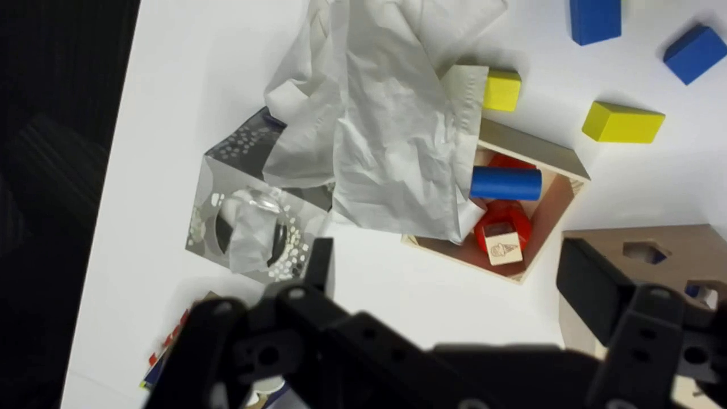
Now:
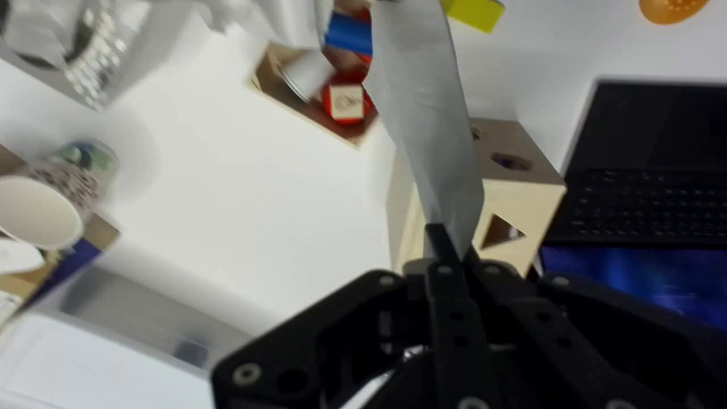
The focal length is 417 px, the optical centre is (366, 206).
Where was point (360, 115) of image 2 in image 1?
[519, 258]
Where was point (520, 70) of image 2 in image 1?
[699, 171]
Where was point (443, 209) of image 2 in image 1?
moved
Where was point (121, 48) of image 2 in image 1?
[306, 248]
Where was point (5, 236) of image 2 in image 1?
hidden
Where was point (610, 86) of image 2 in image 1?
out of view
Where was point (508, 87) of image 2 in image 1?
[687, 190]
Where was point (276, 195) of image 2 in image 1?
[439, 318]
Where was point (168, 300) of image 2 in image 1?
out of view
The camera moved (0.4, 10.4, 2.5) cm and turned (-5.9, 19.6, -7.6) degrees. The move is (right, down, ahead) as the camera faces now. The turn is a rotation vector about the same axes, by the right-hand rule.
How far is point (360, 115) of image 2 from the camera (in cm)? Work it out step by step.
Match in image 1: (519, 258)
Lens distortion: small
With the camera's turn undone = (519, 258) rotated by (5.9, -19.6, 7.6) degrees = (365, 222)
Shift in y = 222 - 115 = 107 px
Pixels from centre = 222 - 206 = 16 px
Depth = (focal length × move down - pixels from centre × move ahead) / shift = (417 × 10.4 - 16 × 2.5) / 107 = (4336.8 - 40) / 107 = 4296.8 / 107 = 40.2 cm
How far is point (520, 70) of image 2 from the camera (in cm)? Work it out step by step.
Match in image 1: (699, 171)
Lens distortion: small
With the camera's turn undone = (699, 171) rotated by (5.9, -19.6, 7.6) degrees = (515, 166)
Shift in y = 166 - 70 = 96 px
Pixels from centre = 166 - 206 = -40 px
Depth = (focal length × move down - pixels from centre × move ahead) / shift = (417 × 10.4 - (-40) × 2.5) / 96 = (4336.8 - (-100)) / 96 = 4436.8 / 96 = 46.2 cm
